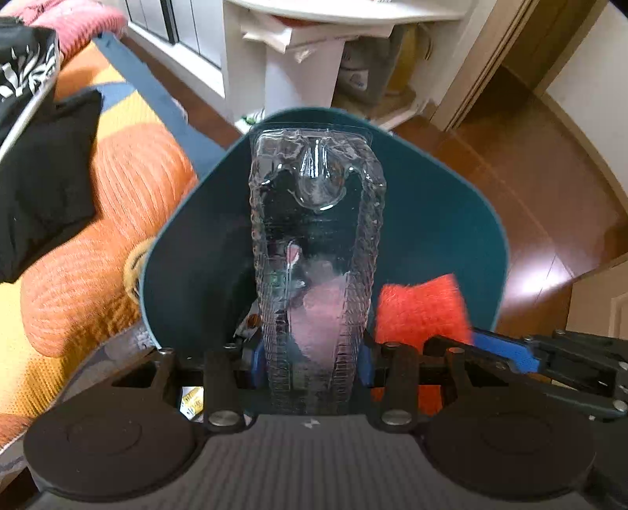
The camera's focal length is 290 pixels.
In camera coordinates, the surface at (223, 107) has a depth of 74.4 centimetres.
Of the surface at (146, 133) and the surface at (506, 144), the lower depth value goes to the surface at (146, 133).
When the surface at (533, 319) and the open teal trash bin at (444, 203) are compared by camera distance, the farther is the surface at (533, 319).
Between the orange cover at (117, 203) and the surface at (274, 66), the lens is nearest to the orange cover at (117, 203).
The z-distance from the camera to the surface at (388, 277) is 37.1 centimetres.
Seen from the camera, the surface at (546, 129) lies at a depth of 104.0 centimetres.
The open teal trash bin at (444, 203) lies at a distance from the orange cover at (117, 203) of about 30.6 centimetres.
